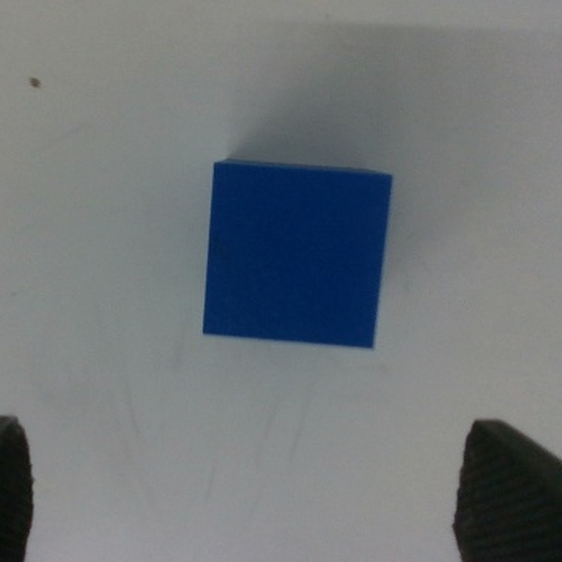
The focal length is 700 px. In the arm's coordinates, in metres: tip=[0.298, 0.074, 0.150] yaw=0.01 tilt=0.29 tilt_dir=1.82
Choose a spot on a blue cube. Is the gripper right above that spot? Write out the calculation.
Blue cube: at (298, 216)
Where the gripper would land: (250, 349)
Error right in the image: about 0.013 m
Error up in the image: about 0.046 m
Image right, in the arm's axes = (cos(yaw), sin(yaw)) = (cos(0.01), sin(0.01)) = (1.000, 0.010)
Image up, in the arm's axes = (-sin(yaw), cos(yaw)) = (-0.010, 1.000)
Move = error right * image right + error up * image up = 0.013 * (1.000, 0.010) + 0.046 * (-0.010, 1.000) = (0.013, 0.046) m
New position = tip + move = (0.298, 0.074) + (0.013, 0.046) = (0.311, 0.120) m
Length of the move = sqrt(0.013^2 + 0.046^2) = 0.048 m
Lined up (within 0.02 m)? 0.048 >= 0.02, so no
